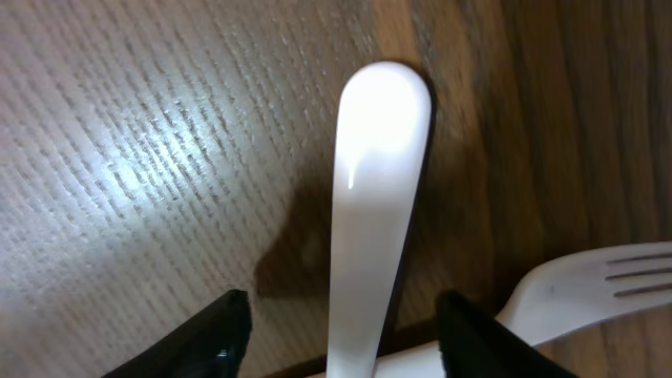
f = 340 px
(1) Can you tell me the distance from the gripper's fingers to the white plastic fork at (601, 284) (m)? Digits only.
Solution: 0.083
(2) How far forward must the end effector still travel before its fingertips come level with the white spoon at (385, 103) (m)? Digits only.
Solution: 0.014
(3) Do I correct left or right to get aligned with the white spoon at (385, 103)?
Solution: right
(4) In the tool frame, what's the up-or-down component of the offset to the white spoon at (385, 103) from the tool axis (m)? Digits only. Use signs: + is down.
Solution: -0.054
